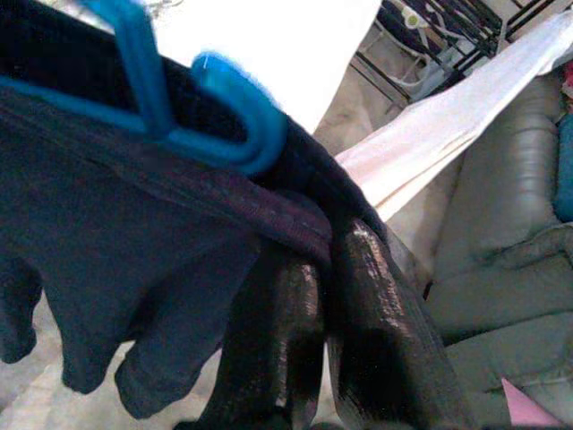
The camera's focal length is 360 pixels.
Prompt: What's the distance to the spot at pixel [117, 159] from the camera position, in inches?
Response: approximately 3.1 in

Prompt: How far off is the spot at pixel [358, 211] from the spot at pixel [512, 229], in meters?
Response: approximately 0.984 m

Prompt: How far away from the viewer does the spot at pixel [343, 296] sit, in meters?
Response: approximately 0.064 m

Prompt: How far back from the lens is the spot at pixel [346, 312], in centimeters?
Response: approximately 6.2 cm

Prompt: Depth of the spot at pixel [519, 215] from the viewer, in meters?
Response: approximately 0.912 m

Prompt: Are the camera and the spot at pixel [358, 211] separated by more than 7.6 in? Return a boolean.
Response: false

